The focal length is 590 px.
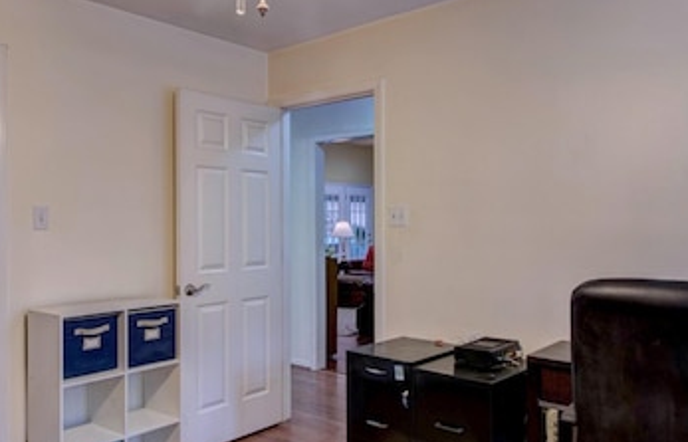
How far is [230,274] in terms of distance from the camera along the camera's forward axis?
3.46 metres

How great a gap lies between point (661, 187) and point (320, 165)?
10.2ft

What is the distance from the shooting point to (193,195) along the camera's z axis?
129 inches

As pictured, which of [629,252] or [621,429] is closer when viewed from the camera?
[621,429]

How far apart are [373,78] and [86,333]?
1989mm

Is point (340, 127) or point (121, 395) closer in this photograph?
point (121, 395)

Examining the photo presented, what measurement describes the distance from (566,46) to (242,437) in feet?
8.99

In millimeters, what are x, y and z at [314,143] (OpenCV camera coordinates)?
(-259, -657, 5069)

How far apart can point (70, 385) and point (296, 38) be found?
2.29 metres

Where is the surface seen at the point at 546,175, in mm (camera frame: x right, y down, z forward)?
(917, -206, 2728)

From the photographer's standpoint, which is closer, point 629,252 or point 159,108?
point 629,252

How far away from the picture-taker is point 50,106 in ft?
9.26

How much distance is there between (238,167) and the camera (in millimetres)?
3515

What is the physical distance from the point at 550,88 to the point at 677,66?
0.51m

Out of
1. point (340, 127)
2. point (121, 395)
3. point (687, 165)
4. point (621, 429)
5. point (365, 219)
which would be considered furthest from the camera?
point (365, 219)

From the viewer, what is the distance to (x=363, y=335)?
20.6ft

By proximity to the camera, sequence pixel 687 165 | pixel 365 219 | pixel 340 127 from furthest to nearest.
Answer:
pixel 365 219 > pixel 340 127 > pixel 687 165

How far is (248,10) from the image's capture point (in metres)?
3.16

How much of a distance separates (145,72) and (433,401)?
7.38ft

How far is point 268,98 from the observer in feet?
12.8

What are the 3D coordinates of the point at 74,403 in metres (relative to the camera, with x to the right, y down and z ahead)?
(-1.33, 0.90, 2.88)

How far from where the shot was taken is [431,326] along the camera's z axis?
3.10 metres

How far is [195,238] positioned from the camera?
129 inches
